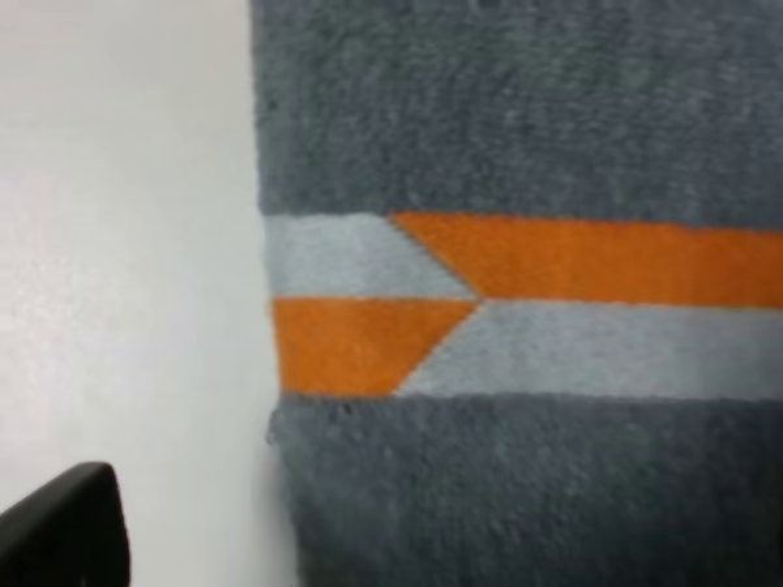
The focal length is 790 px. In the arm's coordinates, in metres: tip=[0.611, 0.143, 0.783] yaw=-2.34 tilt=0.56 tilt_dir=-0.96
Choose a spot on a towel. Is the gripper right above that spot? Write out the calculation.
Towel: pixel (550, 215)
Going straight down, the gripper lands at: (427, 496)
Offset right in the image ≈ 0.022 m
Offset up in the image ≈ 0.052 m
Image right, in the arm's axes = (cos(yaw), sin(yaw)) = (cos(-2.34), sin(-2.34)) = (-0.696, -0.718)
Image up, in the arm's axes = (-sin(yaw), cos(yaw)) = (0.718, -0.696)
Move = offset right × image right + offset up × image up = 0.022 × (-0.696, -0.718) + 0.052 × (0.718, -0.696) = (0.022, -0.052) m
New position = tip + move = (0.611, 0.143) + (0.022, -0.052) = (0.633, 0.091) m
Distance to move = √(0.022² + (-0.052)²) = 0.056 m
Lined up (within 0.02 m)? 0.056 ≥ 0.02, so no
